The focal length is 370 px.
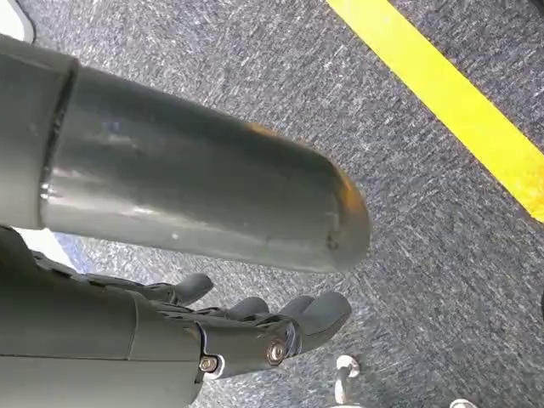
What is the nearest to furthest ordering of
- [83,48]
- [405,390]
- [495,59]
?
[495,59] < [405,390] < [83,48]

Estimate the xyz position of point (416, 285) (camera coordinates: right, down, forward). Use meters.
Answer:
(0.247, 0.139, 0.643)

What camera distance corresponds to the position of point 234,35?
696 mm

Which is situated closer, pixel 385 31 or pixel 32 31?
pixel 385 31

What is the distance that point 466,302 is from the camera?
0.610 meters

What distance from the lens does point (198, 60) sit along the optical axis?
0.754 meters

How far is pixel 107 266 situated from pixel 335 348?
75.6 cm

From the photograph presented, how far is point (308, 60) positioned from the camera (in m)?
0.637

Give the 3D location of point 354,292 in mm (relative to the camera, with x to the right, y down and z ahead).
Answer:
(155, 170, 710)

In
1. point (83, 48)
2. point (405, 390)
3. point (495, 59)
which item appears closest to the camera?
point (495, 59)

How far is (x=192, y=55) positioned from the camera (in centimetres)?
75.9

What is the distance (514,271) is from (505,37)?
1.081ft

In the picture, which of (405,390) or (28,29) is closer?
(405,390)

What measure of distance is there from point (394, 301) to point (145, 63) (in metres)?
0.732

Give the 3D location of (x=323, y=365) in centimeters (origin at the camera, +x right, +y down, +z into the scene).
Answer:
(10.9, 34.7, 79.1)

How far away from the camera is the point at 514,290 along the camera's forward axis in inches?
22.40

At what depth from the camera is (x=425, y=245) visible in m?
0.619

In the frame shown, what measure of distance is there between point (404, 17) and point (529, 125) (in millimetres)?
229

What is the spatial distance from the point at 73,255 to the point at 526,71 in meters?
1.300

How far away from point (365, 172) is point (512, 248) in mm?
243

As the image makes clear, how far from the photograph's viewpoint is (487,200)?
556 millimetres

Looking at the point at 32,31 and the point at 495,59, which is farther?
the point at 32,31

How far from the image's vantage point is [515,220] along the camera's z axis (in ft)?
1.787
